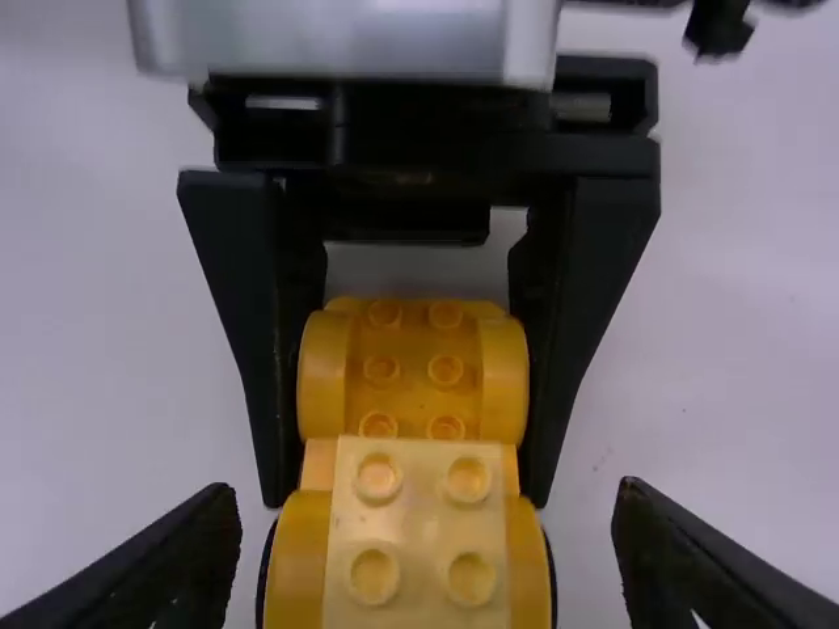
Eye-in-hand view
What's the camera's distance to the yellow block at pixel (391, 367) in centimetres?
=> Somewhere near 12.7cm.
What two moves in the plane at right angles to the fingers would put the TCP in line with the yellow block at pixel (391, 367) in centimetres?
=> That's 0.8cm to the left and 0.7cm up.
